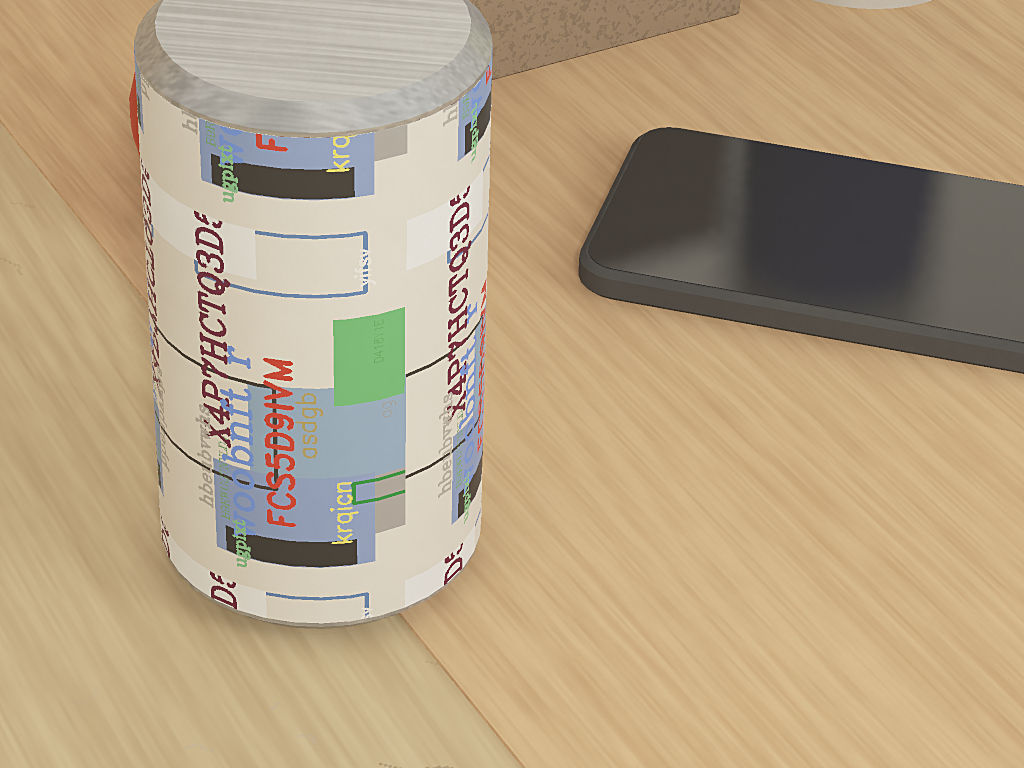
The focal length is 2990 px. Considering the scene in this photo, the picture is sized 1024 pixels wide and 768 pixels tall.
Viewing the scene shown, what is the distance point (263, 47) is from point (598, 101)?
0.777ft

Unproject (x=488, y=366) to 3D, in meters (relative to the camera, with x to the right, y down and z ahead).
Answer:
(-0.005, -0.004, 0.672)

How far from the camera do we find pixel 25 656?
1.937ft

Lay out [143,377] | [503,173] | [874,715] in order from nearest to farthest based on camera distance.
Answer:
[874,715]
[143,377]
[503,173]

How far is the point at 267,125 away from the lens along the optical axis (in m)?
0.526

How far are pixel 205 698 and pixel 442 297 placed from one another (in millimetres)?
93

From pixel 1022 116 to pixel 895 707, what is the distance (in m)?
0.233

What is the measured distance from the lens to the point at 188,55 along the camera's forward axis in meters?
0.538

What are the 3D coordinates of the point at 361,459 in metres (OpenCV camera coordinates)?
(-0.029, 0.014, 0.569)

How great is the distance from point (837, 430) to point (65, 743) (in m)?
0.188

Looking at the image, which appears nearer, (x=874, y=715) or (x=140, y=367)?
(x=874, y=715)

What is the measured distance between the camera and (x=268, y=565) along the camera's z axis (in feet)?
1.916

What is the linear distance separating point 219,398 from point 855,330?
0.577 feet

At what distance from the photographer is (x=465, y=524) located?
601 mm

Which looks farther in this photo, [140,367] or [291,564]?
[140,367]

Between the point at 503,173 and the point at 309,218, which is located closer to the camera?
the point at 309,218

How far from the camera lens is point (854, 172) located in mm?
727

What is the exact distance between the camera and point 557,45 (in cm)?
77.9

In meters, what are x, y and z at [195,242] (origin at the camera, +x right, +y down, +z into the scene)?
(-0.058, -0.026, 0.547)

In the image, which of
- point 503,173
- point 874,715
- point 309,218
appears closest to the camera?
point 309,218

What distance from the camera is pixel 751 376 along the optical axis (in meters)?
0.671

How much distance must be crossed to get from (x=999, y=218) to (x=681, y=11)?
124 millimetres

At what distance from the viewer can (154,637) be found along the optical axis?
59.6 centimetres
